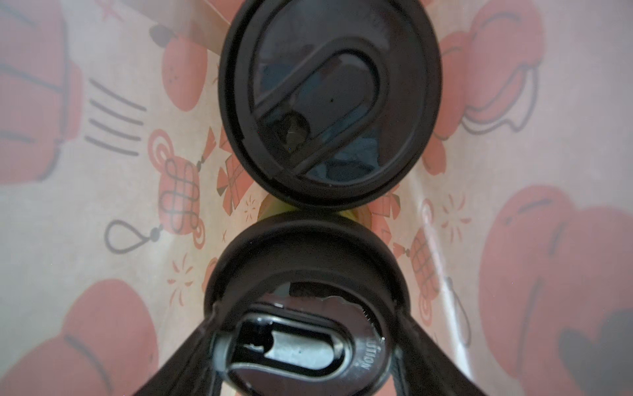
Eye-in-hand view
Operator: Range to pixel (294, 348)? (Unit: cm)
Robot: 7.7
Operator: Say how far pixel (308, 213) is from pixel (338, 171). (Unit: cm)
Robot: 2.0
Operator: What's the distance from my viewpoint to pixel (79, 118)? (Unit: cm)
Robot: 6.7
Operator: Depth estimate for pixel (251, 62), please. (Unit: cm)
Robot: 7.7
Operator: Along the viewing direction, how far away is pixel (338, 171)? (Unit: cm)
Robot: 8.8
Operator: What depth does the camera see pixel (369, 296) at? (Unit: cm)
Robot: 7.3
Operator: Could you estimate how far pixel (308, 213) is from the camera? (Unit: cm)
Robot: 8.4
